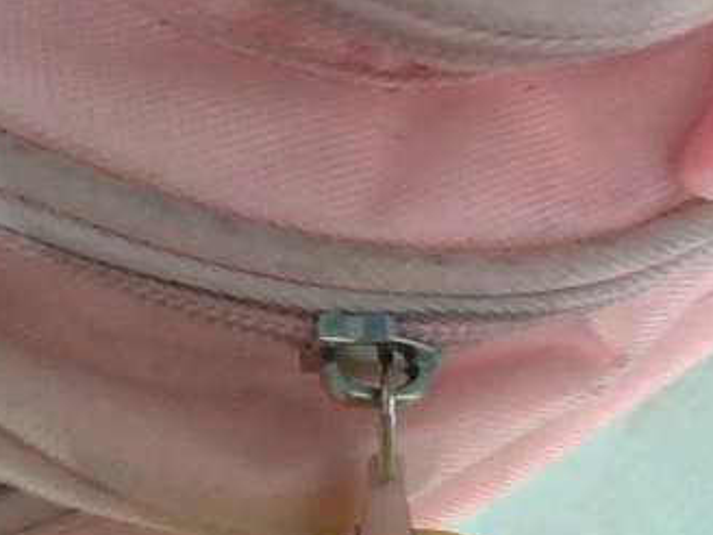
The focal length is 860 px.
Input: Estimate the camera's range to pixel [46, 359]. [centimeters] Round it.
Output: around 10 cm
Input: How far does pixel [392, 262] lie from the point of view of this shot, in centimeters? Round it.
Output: around 10 cm
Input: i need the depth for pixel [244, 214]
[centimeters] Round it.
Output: around 9 cm
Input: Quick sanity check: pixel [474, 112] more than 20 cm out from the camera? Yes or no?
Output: no
